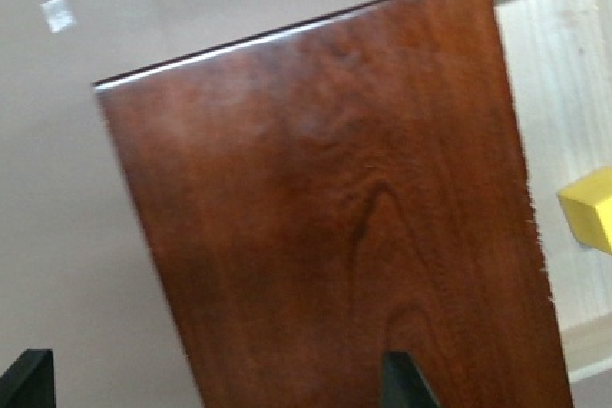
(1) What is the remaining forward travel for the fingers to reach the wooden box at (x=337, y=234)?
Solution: 8.0 in
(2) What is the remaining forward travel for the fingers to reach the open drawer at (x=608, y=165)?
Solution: 12.1 in
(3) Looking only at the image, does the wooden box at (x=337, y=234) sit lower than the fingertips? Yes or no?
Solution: no
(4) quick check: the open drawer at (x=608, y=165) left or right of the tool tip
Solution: right
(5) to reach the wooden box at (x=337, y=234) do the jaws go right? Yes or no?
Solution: yes
